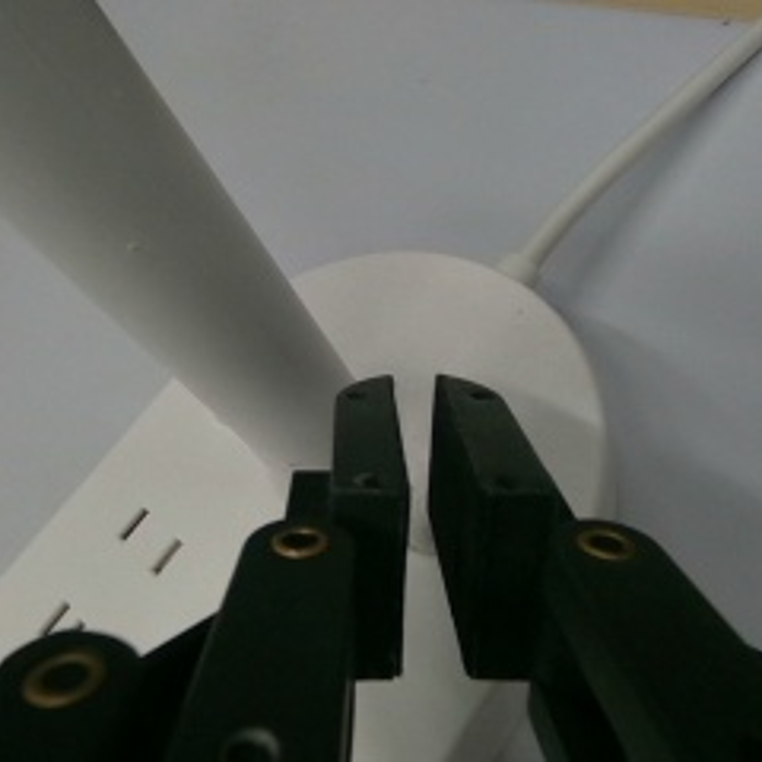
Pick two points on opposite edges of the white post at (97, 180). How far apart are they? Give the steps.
Real size ≈ 2.1 cm
Edges: (37, 245), (167, 105)
Size in pixels = sqrt((167 - 37)^2 + (245 - 105)^2) = 191 px
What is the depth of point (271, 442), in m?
0.097
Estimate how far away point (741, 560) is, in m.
0.127
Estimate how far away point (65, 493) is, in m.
0.200
